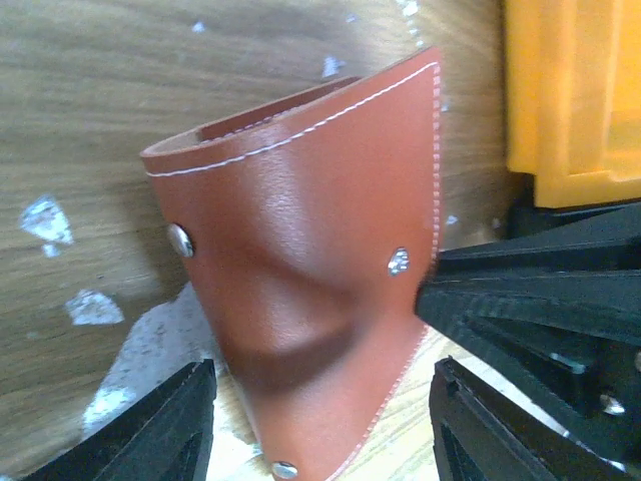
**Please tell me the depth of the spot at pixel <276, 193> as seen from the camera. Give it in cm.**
7.2

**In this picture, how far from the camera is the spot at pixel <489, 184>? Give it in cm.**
19.7

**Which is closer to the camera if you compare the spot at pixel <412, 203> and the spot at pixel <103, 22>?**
spot at pixel <103, 22>

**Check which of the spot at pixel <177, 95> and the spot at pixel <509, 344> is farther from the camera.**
spot at pixel <509, 344>

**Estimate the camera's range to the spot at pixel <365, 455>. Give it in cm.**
15.5

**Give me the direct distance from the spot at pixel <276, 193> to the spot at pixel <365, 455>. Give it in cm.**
12.7

